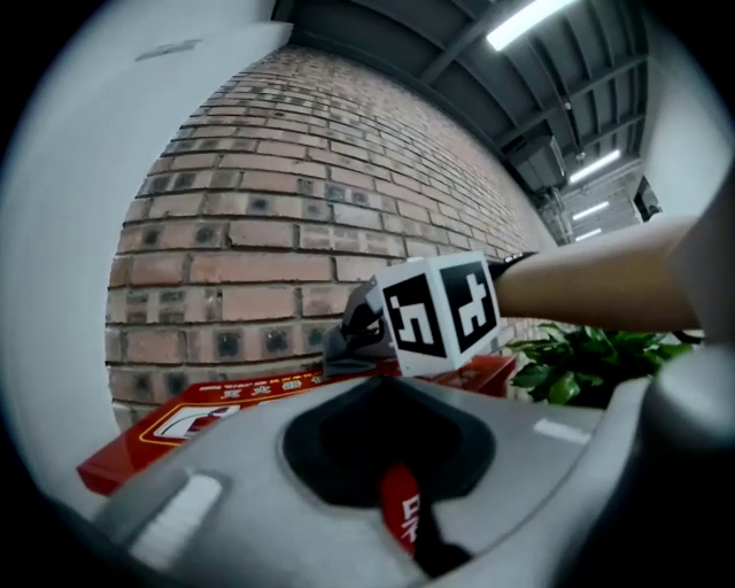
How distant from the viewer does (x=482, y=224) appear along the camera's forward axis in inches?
26.86

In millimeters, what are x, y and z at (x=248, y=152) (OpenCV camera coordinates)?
(-271, -303, 265)

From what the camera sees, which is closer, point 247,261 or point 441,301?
point 441,301

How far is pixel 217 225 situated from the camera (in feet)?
0.724

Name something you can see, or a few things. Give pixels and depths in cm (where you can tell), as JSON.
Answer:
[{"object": "cloth", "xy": [350, 338], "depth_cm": 22.4}, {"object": "red fire extinguisher box", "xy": [219, 415]}, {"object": "leafy plant", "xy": [579, 357]}]

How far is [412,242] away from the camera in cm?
41.9

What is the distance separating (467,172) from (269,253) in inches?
42.72

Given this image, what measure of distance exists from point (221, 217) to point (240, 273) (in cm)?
11.3

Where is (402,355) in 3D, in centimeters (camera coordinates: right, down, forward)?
(2.3, 5.0, 13.0)

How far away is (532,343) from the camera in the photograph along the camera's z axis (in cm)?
41.0

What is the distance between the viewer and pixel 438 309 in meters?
0.090

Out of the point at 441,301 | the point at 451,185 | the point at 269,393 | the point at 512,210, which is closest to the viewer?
the point at 441,301

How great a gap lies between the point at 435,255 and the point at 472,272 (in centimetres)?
37.2

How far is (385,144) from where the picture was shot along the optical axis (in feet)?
1.592

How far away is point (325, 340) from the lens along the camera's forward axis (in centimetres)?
22.8

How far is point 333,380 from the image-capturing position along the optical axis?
19.1 cm

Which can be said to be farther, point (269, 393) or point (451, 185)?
point (451, 185)

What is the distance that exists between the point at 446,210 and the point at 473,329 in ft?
1.877
